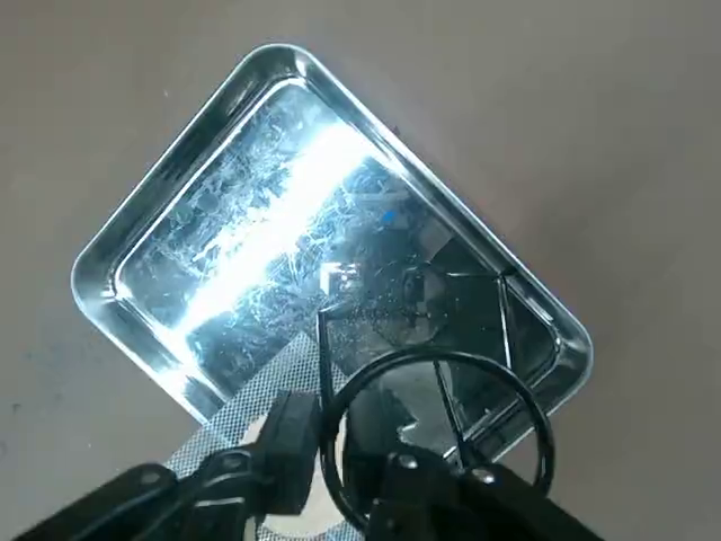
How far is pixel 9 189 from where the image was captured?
10.90 inches

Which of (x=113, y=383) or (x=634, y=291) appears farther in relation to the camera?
(x=113, y=383)

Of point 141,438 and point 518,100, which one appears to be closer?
point 518,100

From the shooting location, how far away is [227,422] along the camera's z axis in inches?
10.50

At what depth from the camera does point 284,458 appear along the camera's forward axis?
104 millimetres

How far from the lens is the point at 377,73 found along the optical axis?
0.250 meters

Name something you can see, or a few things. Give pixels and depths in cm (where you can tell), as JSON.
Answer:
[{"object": "grey mesh", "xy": [242, 407]}, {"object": "steel tray", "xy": [168, 156], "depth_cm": 24.5}, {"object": "black wire tripod", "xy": [495, 370]}]

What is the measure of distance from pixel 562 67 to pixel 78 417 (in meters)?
0.380

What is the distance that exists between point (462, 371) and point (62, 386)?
0.269 m

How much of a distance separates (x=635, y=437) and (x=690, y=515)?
63mm

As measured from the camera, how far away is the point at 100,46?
0.851ft

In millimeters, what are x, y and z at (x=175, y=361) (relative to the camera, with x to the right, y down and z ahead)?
(-122, 56, 281)

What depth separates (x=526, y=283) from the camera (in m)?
0.255

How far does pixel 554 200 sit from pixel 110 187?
27.1 centimetres

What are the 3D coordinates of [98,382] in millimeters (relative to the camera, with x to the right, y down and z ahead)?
(-180, 73, 292)

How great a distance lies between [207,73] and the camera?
25.7 centimetres

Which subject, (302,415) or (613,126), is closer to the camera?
(302,415)

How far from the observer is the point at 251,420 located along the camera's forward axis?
268 millimetres
